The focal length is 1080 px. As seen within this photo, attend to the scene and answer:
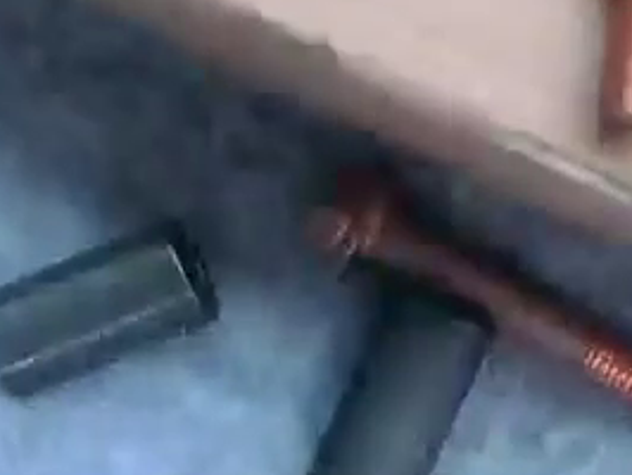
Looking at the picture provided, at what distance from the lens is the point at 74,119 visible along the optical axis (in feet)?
0.64

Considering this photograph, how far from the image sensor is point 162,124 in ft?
0.63

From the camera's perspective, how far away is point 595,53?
177 mm

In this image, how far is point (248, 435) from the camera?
0.18 m

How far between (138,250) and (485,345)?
5.8cm

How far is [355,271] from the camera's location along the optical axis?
18.1 centimetres

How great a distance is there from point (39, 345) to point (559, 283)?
0.08m

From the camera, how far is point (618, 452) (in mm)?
171

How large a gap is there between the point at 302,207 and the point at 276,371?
0.093 feet

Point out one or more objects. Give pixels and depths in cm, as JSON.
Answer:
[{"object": "bolt", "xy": [521, 321], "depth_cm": 17.1}]

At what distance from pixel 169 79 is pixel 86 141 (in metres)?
0.02

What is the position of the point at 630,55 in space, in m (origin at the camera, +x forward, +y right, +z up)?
(0.166, 0.049, 0.028)

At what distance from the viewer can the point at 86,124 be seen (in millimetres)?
194

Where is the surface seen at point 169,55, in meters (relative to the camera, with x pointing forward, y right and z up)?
(0.192, -0.024, 0.031)

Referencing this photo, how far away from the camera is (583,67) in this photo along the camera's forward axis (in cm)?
17.7
